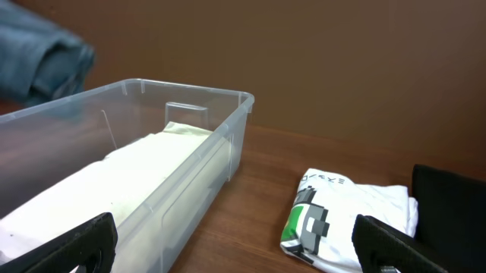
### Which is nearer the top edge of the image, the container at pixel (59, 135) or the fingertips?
The container at pixel (59, 135) is closer to the top edge than the fingertips.

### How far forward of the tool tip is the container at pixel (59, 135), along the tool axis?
About 26.4 centimetres along the axis.

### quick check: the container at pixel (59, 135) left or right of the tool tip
Left, no doubt.

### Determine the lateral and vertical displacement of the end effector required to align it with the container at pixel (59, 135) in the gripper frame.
Shift 27.7 centimetres left and 8.2 centimetres down.

